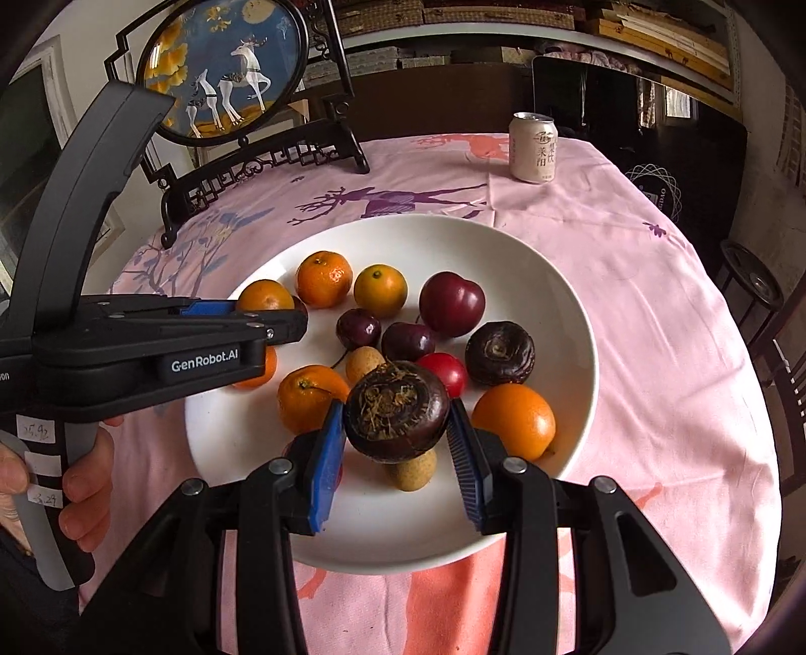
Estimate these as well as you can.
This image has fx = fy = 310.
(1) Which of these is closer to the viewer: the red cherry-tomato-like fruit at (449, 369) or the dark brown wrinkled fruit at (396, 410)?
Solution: the dark brown wrinkled fruit
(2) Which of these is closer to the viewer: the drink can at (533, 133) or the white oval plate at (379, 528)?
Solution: the white oval plate
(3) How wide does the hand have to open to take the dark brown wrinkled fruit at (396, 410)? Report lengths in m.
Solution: 0.037 m
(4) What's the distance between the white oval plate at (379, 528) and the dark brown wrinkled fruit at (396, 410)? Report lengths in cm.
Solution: 6.9 cm
